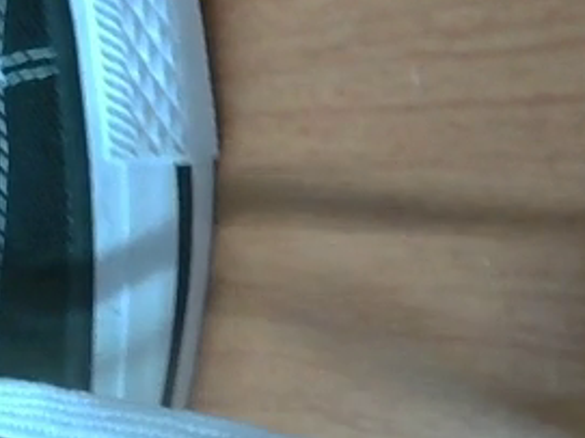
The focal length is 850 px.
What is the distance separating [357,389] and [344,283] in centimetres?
1.7

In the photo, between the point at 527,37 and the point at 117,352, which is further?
the point at 117,352

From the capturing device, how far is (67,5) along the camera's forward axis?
131mm

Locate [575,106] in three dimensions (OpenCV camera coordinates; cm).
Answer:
(3.7, -1.5, 10.8)

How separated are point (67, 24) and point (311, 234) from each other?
4.9cm

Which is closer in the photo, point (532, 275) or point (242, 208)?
point (532, 275)

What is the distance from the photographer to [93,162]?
5.23 inches

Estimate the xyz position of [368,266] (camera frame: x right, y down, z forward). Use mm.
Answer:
(12, 7, 131)

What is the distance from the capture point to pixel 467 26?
11.8 centimetres

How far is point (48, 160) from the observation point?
0.135 metres

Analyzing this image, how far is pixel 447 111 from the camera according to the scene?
121 mm

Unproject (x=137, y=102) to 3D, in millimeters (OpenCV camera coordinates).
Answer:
(-24, -18, 133)

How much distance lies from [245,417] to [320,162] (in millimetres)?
47

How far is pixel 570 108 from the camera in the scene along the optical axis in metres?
0.109

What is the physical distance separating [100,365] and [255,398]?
27 millimetres

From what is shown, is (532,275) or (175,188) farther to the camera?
(175,188)

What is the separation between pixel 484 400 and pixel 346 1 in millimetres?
64

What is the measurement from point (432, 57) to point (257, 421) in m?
0.069

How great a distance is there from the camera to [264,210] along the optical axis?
0.473ft

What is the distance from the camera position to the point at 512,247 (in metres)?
0.115

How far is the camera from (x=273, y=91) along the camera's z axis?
14.2 centimetres
